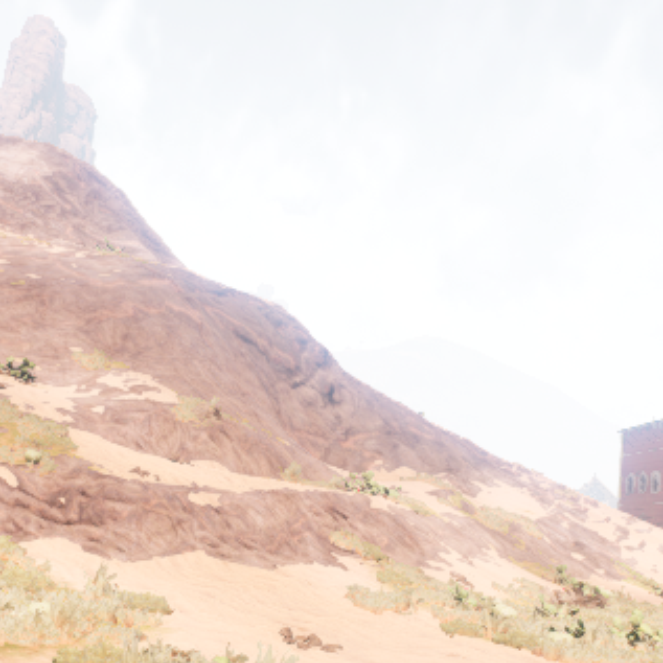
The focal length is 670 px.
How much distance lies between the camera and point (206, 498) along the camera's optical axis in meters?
10.4

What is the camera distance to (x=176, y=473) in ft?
36.4

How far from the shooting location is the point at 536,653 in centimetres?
738

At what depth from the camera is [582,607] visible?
469 inches

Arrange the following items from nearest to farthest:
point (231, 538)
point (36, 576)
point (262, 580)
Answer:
point (36, 576)
point (262, 580)
point (231, 538)

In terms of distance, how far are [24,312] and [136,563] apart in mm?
11317

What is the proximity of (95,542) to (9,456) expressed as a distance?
6.36ft

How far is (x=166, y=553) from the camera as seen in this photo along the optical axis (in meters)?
8.63

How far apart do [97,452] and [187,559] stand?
3.14m

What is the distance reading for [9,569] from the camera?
6262 millimetres

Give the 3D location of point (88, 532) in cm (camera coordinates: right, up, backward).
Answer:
(-324, -269, -834)

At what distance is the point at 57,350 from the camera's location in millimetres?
16086

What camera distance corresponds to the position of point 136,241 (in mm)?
36148

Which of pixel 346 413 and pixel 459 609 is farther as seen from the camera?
pixel 346 413

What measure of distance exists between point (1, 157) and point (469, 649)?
123 ft

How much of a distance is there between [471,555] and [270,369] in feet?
38.5

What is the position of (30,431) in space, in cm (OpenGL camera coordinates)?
(-484, -163, -1013)

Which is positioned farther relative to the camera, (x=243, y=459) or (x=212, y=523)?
(x=243, y=459)

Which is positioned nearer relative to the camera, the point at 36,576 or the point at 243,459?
the point at 36,576

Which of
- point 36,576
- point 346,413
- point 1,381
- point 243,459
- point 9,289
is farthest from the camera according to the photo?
point 346,413

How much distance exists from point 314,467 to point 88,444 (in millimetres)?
7401

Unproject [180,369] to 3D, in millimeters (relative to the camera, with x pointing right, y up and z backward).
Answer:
(-4299, -1148, -18428)

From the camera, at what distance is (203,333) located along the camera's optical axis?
2183 cm
